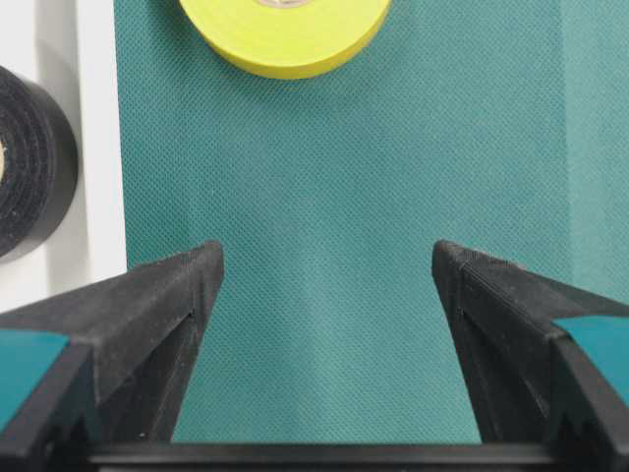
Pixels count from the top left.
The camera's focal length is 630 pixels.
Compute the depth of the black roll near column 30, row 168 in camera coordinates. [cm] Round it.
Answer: 19
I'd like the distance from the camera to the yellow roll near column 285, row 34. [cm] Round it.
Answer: 20
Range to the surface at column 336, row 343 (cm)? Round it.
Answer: 22
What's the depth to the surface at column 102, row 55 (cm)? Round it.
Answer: 18
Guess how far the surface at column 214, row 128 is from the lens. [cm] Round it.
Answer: 22
